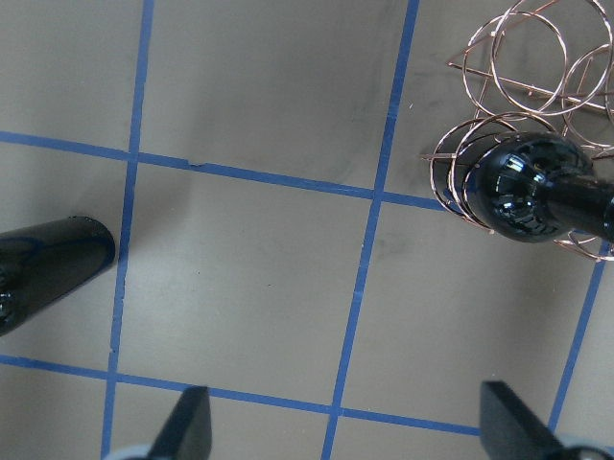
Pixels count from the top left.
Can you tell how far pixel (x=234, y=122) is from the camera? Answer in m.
Approximately 0.43 metres
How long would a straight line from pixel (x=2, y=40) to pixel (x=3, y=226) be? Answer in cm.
Approximately 18 centimetres
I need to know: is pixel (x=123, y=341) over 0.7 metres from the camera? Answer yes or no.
No
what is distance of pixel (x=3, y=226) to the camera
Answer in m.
Approximately 0.45 metres
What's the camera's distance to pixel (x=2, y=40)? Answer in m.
Approximately 0.42 metres
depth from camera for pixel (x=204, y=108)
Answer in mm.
Approximately 428 millimetres
